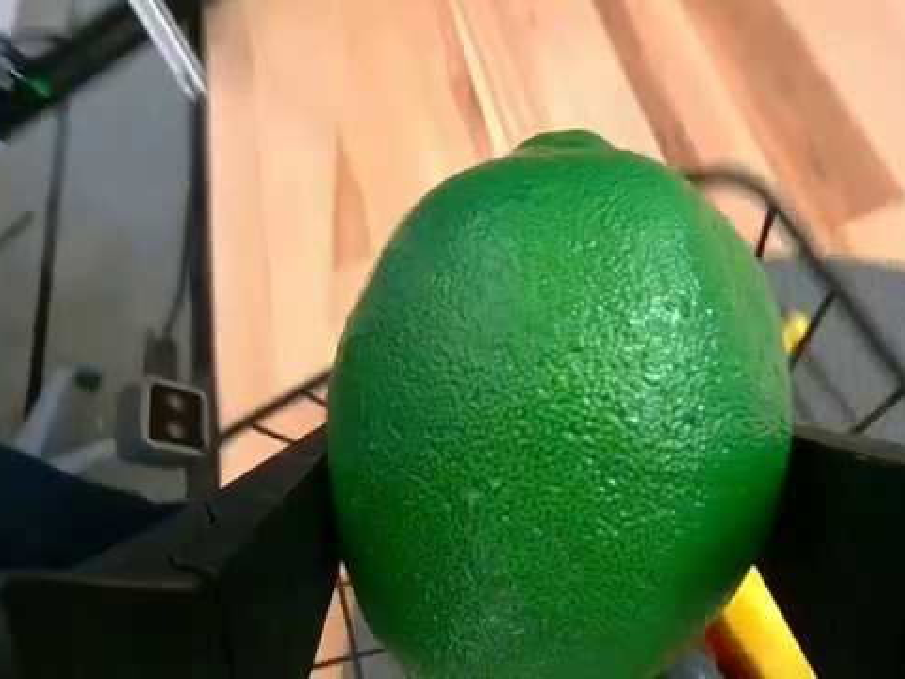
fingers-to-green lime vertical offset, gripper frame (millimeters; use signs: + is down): -23
